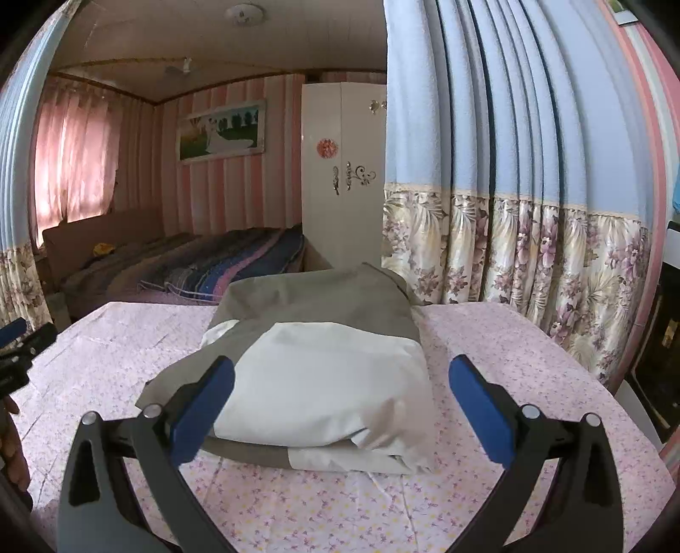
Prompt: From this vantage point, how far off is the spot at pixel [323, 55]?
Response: About 208.4 centimetres from the camera.

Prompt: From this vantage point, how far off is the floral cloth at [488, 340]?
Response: About 38.5 centimetres from the camera.

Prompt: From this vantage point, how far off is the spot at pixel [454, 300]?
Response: About 54.1 centimetres from the camera.

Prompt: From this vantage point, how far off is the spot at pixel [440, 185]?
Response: About 45.6 centimetres from the camera.

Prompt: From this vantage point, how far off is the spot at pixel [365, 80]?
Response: About 253.7 centimetres from the camera.

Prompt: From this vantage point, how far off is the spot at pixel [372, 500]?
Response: About 15.7 centimetres from the camera.

